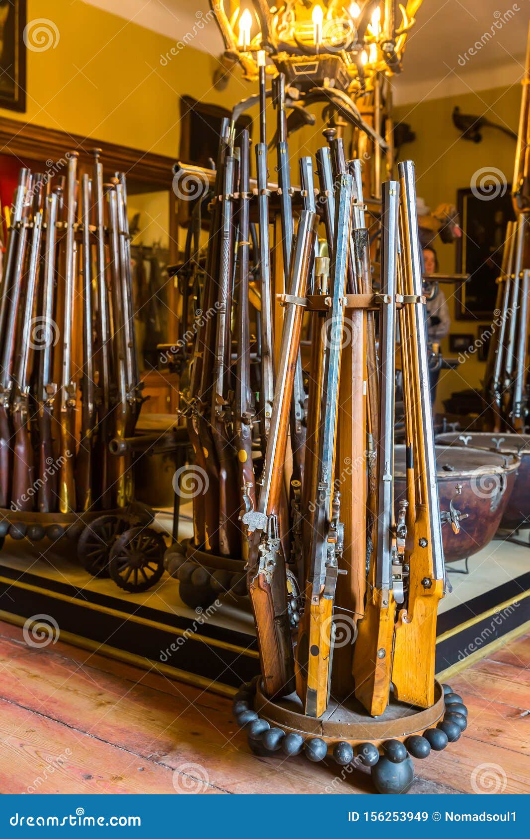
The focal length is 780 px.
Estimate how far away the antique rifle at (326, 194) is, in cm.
216.2
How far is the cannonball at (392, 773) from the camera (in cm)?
159.5
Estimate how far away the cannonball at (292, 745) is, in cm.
157.4
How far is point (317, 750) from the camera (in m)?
1.563
